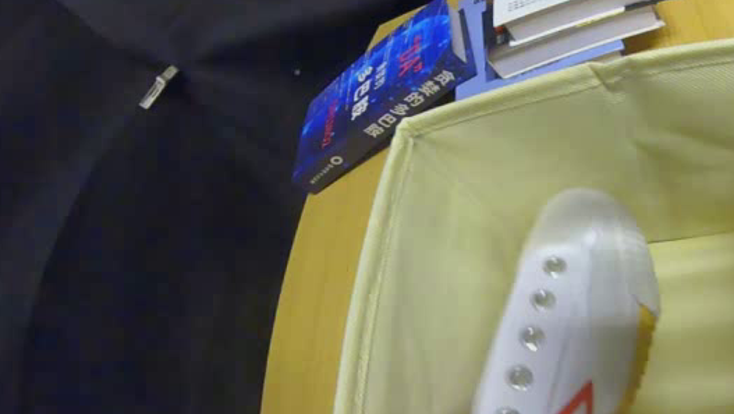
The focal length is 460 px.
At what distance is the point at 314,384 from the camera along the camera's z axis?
449 millimetres

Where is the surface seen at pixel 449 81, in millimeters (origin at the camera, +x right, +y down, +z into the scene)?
(75, -146, 446)

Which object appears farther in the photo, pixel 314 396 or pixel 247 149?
pixel 247 149

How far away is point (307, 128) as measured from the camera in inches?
25.29

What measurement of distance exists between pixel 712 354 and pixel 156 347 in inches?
33.90

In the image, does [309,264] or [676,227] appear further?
[309,264]

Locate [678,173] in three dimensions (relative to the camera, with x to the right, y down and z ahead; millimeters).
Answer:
(150, -23, 187)

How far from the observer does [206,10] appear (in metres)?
0.817

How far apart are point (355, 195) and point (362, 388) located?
0.401 meters

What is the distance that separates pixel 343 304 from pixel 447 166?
28.8 cm

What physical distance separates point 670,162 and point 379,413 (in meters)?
0.184

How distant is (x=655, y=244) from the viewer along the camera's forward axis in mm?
257

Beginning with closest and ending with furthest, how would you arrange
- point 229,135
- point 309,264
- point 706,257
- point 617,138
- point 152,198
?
point 617,138 < point 706,257 < point 309,264 < point 152,198 < point 229,135

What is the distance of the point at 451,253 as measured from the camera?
0.221 meters

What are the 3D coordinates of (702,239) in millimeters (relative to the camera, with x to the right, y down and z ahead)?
(211, 20, 234)

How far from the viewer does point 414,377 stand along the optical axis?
7.03 inches

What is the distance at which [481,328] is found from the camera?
0.221 meters

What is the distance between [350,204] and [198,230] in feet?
1.505

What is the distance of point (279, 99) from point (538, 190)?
86.0cm

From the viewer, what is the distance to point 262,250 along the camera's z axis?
941 millimetres

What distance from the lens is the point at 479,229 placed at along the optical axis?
0.800 ft

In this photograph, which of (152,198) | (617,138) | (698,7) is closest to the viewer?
(617,138)

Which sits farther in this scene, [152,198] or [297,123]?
[297,123]
